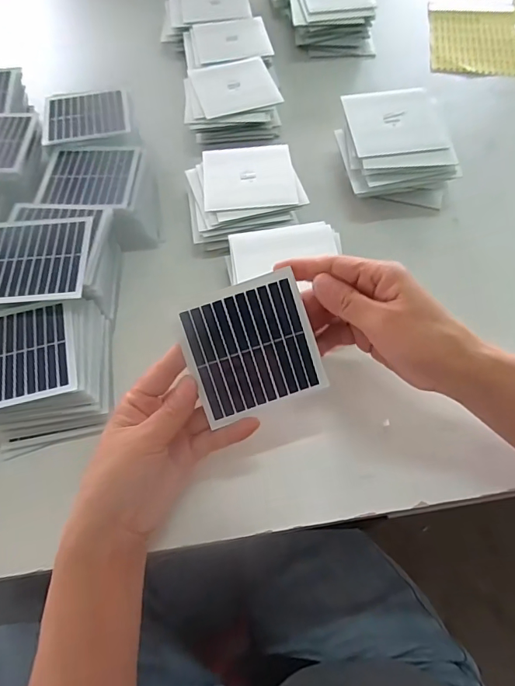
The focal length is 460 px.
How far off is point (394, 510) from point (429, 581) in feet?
2.721

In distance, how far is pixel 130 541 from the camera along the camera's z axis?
0.294 m

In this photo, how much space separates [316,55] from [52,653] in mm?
722

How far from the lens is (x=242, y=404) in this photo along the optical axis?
12.62 inches

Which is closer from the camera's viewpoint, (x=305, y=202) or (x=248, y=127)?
(x=305, y=202)

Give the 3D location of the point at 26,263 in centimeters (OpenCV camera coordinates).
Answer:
(-19.6, -6.7, 38.6)

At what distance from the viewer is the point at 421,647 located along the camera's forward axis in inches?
17.14

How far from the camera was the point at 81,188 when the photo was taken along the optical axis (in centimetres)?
44.6

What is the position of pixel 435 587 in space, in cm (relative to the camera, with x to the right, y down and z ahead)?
(38.8, 53.4, 99.3)

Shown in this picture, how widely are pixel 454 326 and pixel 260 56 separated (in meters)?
0.446

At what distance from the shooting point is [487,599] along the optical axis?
0.941 m

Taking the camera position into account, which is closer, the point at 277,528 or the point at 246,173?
the point at 277,528

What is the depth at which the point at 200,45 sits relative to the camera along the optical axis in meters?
0.567

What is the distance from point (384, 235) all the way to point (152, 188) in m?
0.247

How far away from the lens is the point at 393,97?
474 millimetres

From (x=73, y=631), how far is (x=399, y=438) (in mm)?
256

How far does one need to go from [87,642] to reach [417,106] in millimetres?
534

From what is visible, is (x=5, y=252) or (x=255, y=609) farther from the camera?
(x=255, y=609)

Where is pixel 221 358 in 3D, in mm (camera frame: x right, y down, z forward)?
(-25, 11, 316)

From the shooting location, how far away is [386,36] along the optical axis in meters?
0.650

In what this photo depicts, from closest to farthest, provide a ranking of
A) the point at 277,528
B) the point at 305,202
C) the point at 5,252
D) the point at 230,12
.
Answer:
the point at 277,528
the point at 5,252
the point at 305,202
the point at 230,12

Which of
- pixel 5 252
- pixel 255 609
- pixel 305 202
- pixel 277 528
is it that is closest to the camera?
pixel 277 528

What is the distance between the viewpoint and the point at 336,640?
0.451 metres
